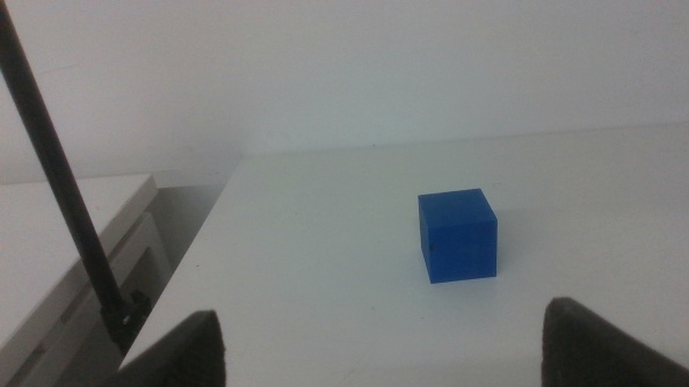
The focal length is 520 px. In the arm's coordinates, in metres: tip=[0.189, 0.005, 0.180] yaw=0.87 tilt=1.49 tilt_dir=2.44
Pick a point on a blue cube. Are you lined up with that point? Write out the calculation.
Blue cube: pixel (457, 214)
Spot straight below the gripper: below the picture
Error right in the picture ≈ 0.051 m
Error up in the picture ≈ 0.245 m
Picture right, in the arm's axes = (cos(yaw), sin(yaw)) = (cos(0.87), sin(0.87)) = (0.645, 0.764)
Picture up, in the arm's axes = (-sin(yaw), cos(yaw)) = (-0.764, 0.645)
Move = error right · picture right + error up · picture up = 0.051 · (0.645, 0.764) + 0.245 · (-0.764, 0.645) = (-0.154, 0.197) m
Goal = tip + move = (0.189, 0.005) + (-0.154, 0.197) = (0.035, 0.202) m
Distance to move = √((-0.154)² + 0.197²) = 0.250 m
Lined up (within 0.02 m)? 0.250 ≥ 0.02, so no
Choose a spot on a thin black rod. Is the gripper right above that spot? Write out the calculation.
Thin black rod: pixel (16, 68)
Spot straight below the gripper: below the picture
Error right in the picture ≈ -0.261 m
Error up in the picture ≈ 0.302 m
Picture right, in the arm's axes = (cos(yaw), sin(yaw)) = (cos(0.87), sin(0.87)) = (0.645, 0.764)
Picture up, in the arm's axes = (-sin(yaw), cos(yaw)) = (-0.764, 0.645)
Move = error right · picture right + error up · picture up = -0.261 · (0.645, 0.764) + 0.302 · (-0.764, 0.645) = (-0.399, -0.005) m
Goal = tip + move = (0.189, 0.005) + (-0.399, -0.005) = (-0.210, 0.000) m
Distance to move = √((-0.399)² + (-0.005)²) = 0.399 m
Lined up (within 0.02 m)? 0.399 ≥ 0.02, so no
